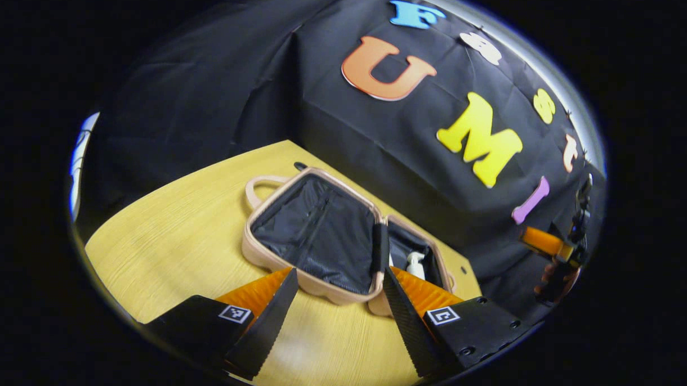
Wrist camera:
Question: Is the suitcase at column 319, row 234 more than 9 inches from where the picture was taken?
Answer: Yes

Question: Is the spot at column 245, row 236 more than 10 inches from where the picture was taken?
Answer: No

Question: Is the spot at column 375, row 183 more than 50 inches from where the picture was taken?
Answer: No

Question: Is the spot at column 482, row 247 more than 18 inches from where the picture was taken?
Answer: Yes

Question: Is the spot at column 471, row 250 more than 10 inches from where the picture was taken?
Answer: Yes

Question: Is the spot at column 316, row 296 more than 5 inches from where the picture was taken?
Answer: Yes

